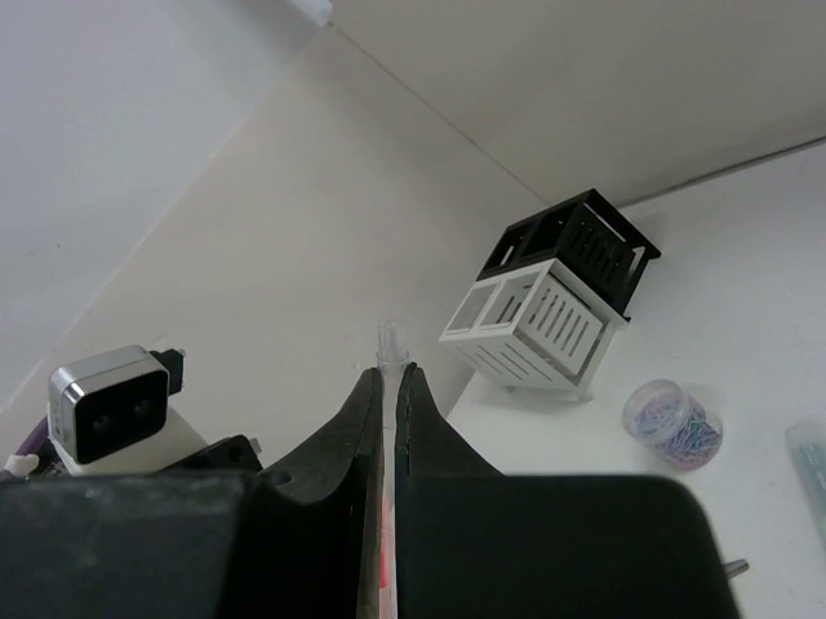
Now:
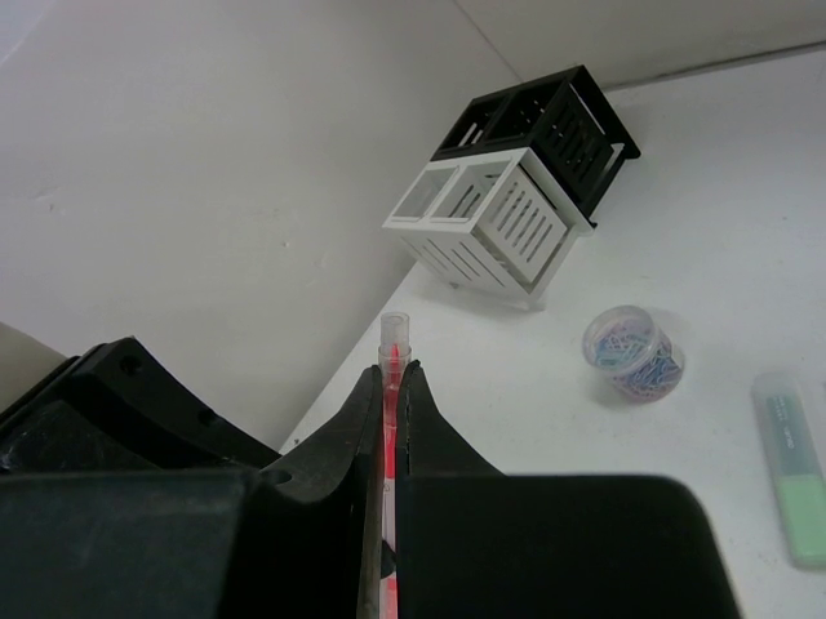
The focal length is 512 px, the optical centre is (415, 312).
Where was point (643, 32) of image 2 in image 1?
[647, 157]
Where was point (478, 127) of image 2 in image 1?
[514, 248]
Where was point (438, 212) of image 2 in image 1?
[485, 321]
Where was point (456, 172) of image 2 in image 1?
[497, 286]
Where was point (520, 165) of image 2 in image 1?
[551, 274]
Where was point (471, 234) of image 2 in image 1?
[514, 335]
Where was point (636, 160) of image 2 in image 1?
[658, 260]
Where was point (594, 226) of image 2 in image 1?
[628, 320]
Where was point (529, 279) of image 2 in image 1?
[574, 372]
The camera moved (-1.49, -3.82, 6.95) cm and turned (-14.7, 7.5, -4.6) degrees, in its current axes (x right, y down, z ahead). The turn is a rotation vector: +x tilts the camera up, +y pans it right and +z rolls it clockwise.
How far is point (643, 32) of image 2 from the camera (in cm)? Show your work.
Same point in image 1: (647, 157)
Lens distortion: small
With the camera's turn undone = (647, 157) rotated by (14.7, -7.5, 4.6) degrees = (609, 30)
Disparity in x = 609 − 643 = -34 px
Pixels from centre = 609 − 415 = 194 px
Depth = (focal length × move right − pixels from centre × move ahead) / disparity = (512 × (-1.49) − 194 × 6.95) / (-34) = (-762.88 − 1348.3) / (-34) = -2111.18 / (-34) = 62.1 cm
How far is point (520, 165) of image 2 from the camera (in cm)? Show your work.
Same point in image 1: (551, 274)
Lens distortion: small
With the camera's turn undone = (551, 274) rotated by (14.7, -7.5, 4.6) degrees = (494, 148)
Disparity in x = 494 − 520 = -26 px
Pixels from centre = 494 − 415 = 79 px
Depth = (focal length × move right − pixels from centre × move ahead) / disparity = (512 × (-1.49) − 79 × 6.95) / (-26) = (-762.88 − 549.05) / (-26) = -1311.93 / (-26) = 50.5 cm
